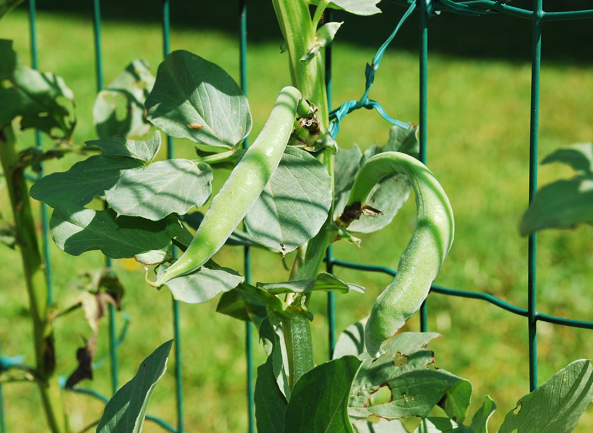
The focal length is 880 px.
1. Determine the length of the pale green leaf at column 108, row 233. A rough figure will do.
around 7 centimetres
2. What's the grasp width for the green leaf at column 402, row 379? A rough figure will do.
Probably around 5 centimetres.
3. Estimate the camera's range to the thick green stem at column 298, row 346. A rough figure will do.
I'd estimate 50 centimetres.
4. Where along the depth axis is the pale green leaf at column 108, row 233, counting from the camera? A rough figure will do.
Looks like 48 centimetres.
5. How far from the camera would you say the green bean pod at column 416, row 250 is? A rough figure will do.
I'd say 43 centimetres.
